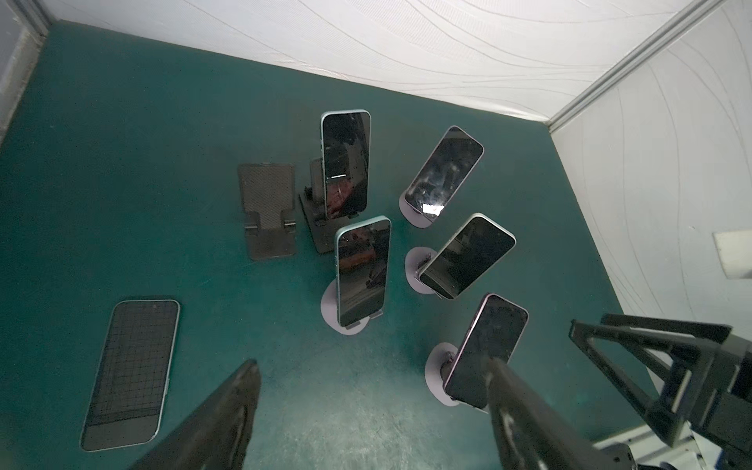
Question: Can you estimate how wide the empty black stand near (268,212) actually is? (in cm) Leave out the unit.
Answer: 6.5

